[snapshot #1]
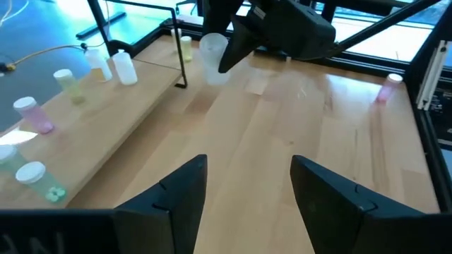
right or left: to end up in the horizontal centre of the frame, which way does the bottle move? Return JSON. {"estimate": "right"}
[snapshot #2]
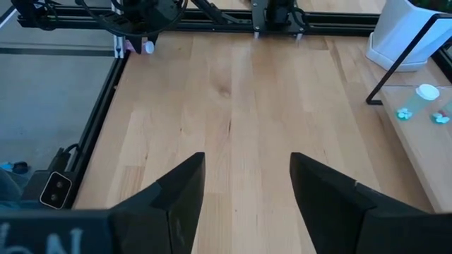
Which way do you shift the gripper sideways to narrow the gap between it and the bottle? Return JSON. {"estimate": "right"}
